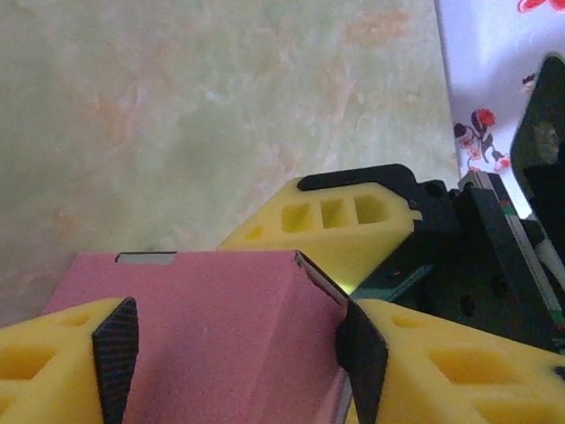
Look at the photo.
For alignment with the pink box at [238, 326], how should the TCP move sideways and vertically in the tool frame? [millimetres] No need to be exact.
0 to the left, then 7 down

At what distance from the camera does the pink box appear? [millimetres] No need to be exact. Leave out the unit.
95

